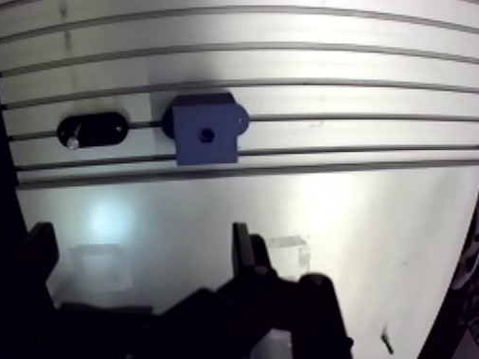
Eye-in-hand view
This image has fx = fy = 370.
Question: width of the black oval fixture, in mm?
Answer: 45 mm.

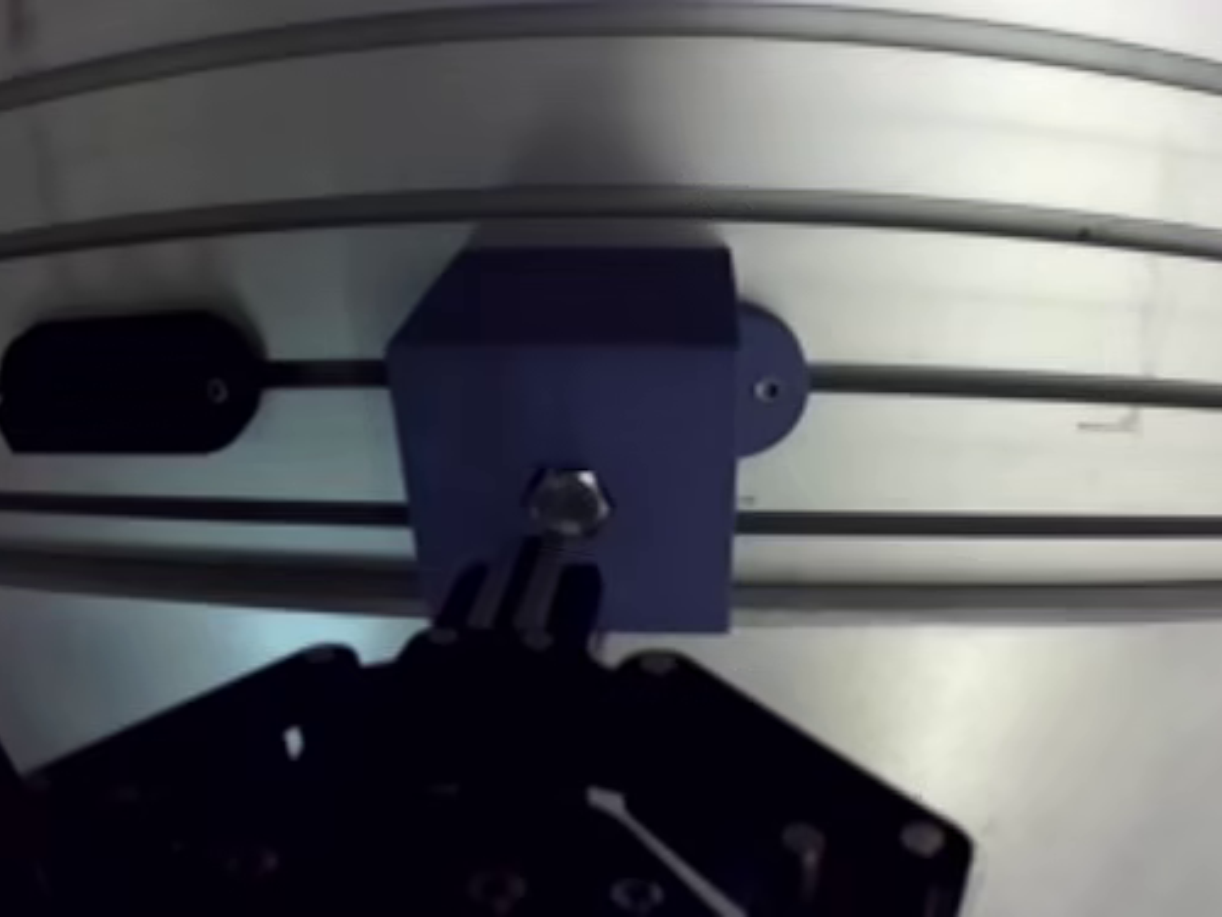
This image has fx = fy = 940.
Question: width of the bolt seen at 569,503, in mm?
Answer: 18 mm.

